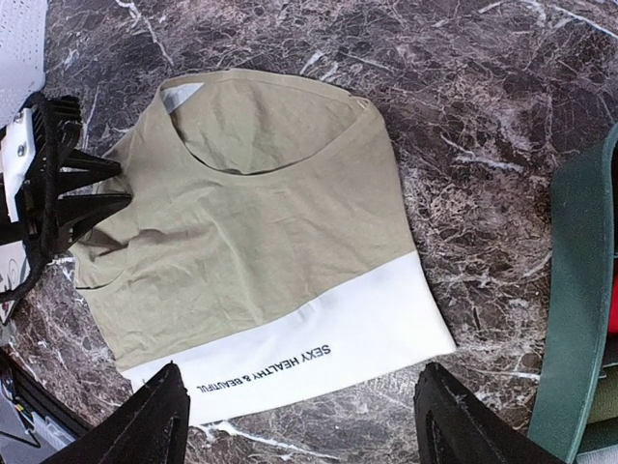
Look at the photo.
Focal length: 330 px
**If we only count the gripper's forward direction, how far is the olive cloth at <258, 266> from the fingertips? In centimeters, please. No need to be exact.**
14cm

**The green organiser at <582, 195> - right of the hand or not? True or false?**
True

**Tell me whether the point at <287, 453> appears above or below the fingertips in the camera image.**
Below

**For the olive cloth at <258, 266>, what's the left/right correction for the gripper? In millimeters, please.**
Left 31mm

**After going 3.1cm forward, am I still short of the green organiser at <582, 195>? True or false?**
True

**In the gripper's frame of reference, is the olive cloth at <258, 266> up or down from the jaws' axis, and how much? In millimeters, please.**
Down 37mm

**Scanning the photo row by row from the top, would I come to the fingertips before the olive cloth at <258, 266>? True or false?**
False

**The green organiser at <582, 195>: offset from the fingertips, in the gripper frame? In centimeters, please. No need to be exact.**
Right 14cm; up 5cm; forward 6cm

